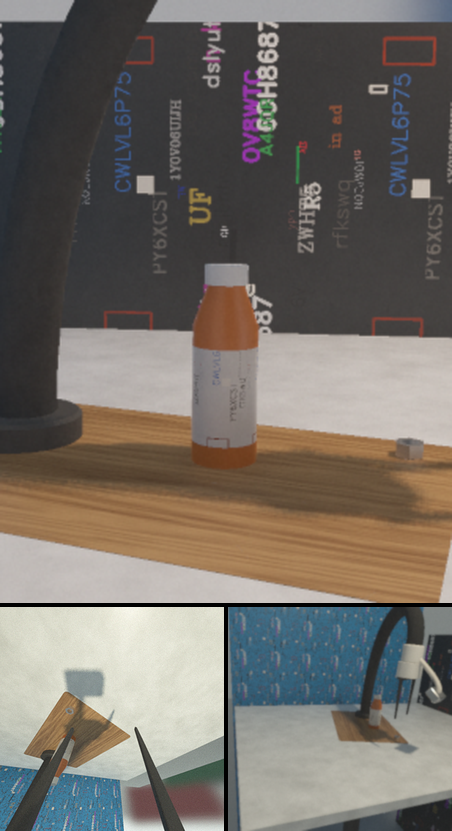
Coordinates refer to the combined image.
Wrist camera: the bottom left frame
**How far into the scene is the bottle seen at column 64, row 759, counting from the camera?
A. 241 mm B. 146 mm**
A. 241 mm

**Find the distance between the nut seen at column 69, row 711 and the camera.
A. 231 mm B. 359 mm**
A. 231 mm

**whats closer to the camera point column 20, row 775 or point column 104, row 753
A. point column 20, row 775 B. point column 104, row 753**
B. point column 104, row 753

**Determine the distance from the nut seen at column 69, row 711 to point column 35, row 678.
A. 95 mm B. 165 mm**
A. 95 mm

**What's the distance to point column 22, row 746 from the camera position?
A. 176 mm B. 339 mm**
B. 339 mm

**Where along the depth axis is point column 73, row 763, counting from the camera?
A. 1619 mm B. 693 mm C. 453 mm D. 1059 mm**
C. 453 mm

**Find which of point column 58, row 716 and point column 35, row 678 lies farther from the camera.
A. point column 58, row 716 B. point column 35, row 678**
A. point column 58, row 716

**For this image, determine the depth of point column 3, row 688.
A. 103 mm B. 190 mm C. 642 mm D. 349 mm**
B. 190 mm

